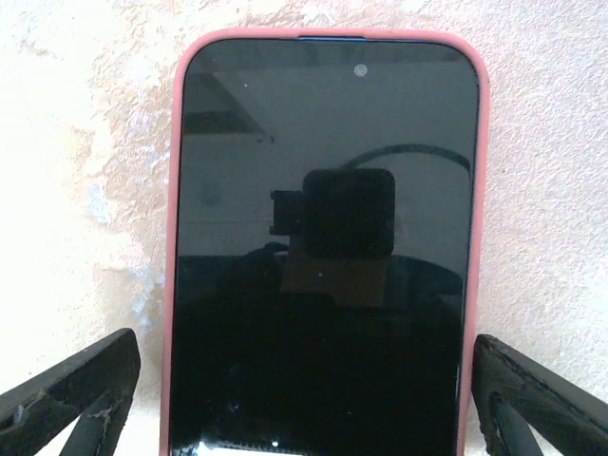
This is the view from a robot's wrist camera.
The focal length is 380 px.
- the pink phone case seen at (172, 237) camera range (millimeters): 91
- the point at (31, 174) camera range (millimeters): 103
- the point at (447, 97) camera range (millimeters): 87
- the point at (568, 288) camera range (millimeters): 95
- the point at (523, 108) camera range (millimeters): 96
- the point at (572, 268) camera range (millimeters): 95
